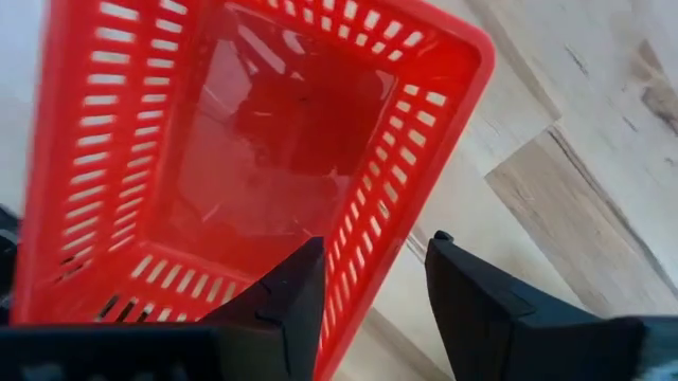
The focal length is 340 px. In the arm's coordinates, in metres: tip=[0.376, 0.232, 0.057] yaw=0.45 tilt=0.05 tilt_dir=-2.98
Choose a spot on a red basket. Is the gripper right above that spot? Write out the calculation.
Red basket: pixel (250, 123)
Going straight down, the gripper lands at: (376, 235)
Error right in the picture ≈ -0.055 m
Error up in the picture ≈ 0.031 m
Picture right, in the arm's axes = (cos(yaw), sin(yaw)) = (cos(0.45), sin(0.45)) = (0.900, 0.435)
Picture up, in the arm's axes = (-sin(yaw), cos(yaw)) = (-0.435, 0.900)
Move = error right × picture right + error up × picture up = -0.055 × (0.900, 0.435) + 0.031 × (-0.435, 0.900) = (-0.063, 0.004) m
Goal = tip + move = (0.376, 0.232) + (-0.063, 0.004) = (0.313, 0.236) m
Distance to move = √((-0.063)² + 0.004²) = 0.063 m
Lined up (within 0.02 m)? 0.063 ≥ 0.02, so no
